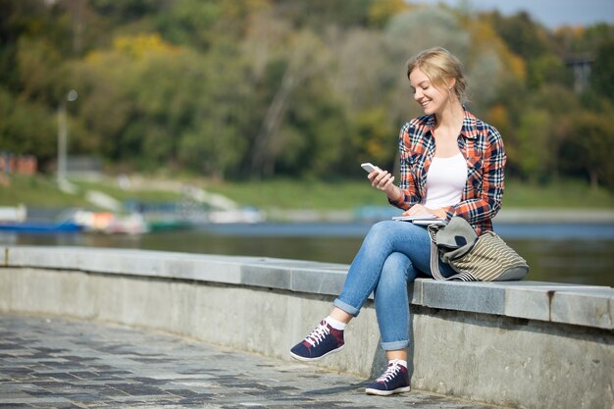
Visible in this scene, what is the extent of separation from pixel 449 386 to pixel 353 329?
1.65 meters

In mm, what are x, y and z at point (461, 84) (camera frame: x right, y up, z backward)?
(772, 598, -12211)

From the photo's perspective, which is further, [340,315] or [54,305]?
[54,305]

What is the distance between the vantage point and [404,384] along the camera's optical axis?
11437mm

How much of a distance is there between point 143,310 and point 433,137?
5358 millimetres

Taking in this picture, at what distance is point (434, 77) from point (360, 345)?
1697 millimetres

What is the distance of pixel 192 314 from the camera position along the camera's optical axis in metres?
16.1

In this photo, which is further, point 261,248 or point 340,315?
point 261,248

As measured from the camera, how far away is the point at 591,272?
43.6 m

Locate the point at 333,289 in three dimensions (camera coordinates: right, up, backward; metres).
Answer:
(0.14, -0.46, -13.11)

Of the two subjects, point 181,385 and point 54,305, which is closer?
point 181,385

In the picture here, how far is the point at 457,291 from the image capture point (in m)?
11.4

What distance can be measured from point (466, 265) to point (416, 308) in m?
0.61

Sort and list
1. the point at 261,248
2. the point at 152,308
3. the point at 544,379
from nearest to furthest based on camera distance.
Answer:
the point at 544,379
the point at 152,308
the point at 261,248

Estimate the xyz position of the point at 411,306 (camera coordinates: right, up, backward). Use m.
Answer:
(0.52, -0.51, -12.16)

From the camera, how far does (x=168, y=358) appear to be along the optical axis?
14047mm

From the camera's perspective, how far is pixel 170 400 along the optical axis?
10867mm

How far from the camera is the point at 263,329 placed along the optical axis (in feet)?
48.1

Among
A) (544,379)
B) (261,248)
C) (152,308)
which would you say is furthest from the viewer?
(261,248)

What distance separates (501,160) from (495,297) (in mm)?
1290

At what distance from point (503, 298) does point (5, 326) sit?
7007 millimetres

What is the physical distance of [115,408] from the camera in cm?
1037

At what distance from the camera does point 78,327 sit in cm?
1733
